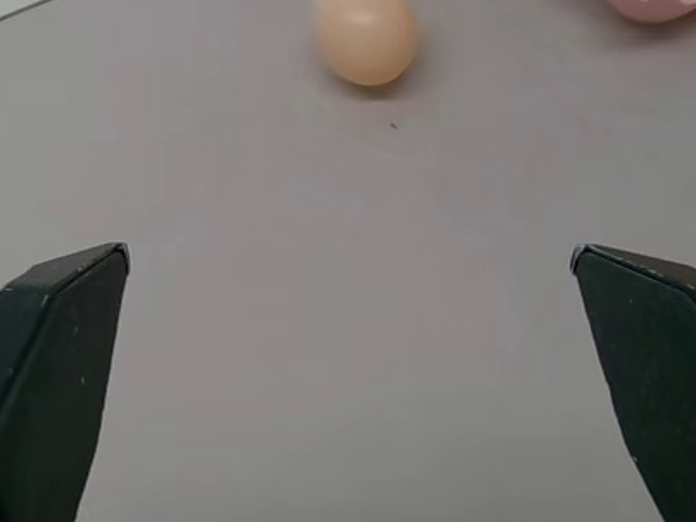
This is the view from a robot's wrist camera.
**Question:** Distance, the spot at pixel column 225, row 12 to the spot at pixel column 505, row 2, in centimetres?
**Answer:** Approx. 12.0cm.

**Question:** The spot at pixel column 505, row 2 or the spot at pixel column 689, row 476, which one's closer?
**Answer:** The spot at pixel column 689, row 476.

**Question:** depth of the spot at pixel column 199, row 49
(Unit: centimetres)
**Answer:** Approx. 28.4cm.

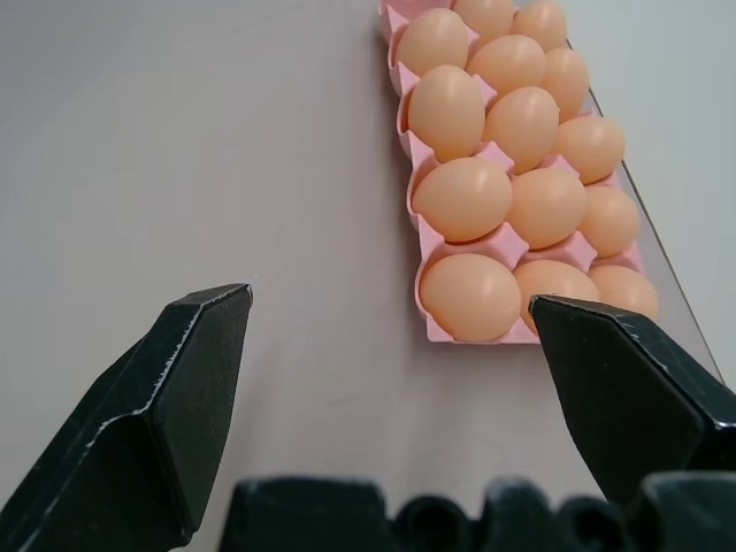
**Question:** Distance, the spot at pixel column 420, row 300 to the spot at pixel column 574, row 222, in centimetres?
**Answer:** Approx. 8.9cm.

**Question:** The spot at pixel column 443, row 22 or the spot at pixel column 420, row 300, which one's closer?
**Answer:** The spot at pixel column 420, row 300.

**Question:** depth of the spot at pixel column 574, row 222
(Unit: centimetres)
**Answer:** Approx. 22.2cm.

